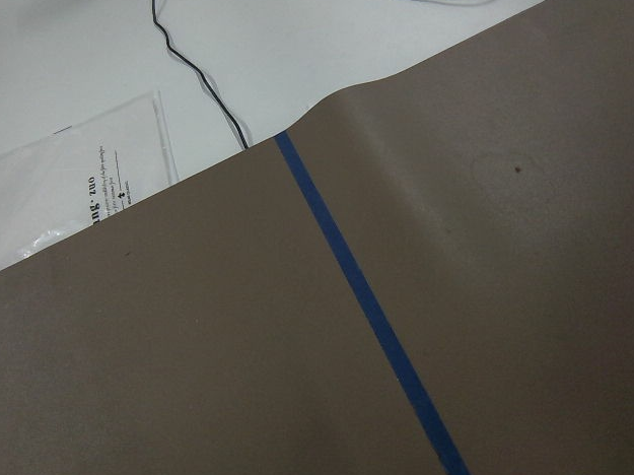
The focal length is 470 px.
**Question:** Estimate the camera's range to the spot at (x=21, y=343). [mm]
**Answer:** Around 318 millimetres.

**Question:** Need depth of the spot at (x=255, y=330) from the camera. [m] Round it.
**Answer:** Around 0.28 metres.

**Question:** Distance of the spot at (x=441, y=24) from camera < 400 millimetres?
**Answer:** No.

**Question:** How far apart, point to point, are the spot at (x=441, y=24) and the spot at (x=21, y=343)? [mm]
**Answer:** Around 492 millimetres.

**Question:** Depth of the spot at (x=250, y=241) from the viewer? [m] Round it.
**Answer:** Around 0.31 metres.

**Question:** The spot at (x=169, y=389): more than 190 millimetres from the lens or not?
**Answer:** Yes.

